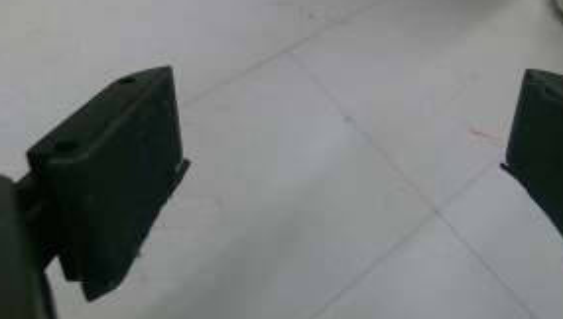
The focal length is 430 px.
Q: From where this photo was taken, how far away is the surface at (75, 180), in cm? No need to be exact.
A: 7 centimeters
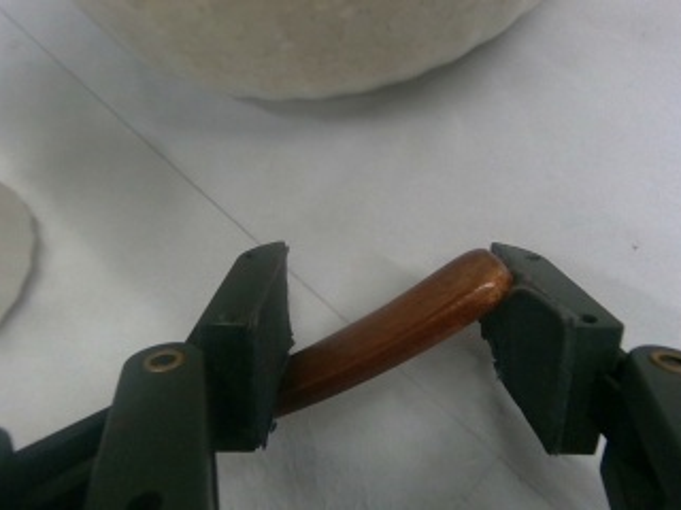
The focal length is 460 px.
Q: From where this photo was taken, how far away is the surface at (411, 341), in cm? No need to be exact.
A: 8 centimeters
